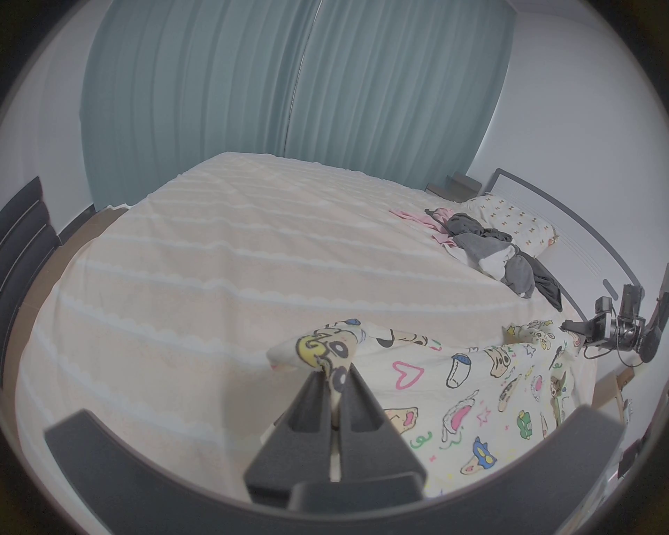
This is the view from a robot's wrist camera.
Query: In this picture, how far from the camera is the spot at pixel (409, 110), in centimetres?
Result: 98.9 centimetres
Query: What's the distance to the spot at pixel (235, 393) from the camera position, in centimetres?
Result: 12.2 centimetres
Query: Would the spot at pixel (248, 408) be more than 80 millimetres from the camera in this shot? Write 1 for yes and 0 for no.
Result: 1
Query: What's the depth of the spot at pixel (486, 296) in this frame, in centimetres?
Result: 33.2 centimetres
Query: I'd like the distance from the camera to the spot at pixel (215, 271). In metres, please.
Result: 0.213 metres
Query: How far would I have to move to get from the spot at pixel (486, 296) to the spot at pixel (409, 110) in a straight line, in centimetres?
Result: 139.5 centimetres
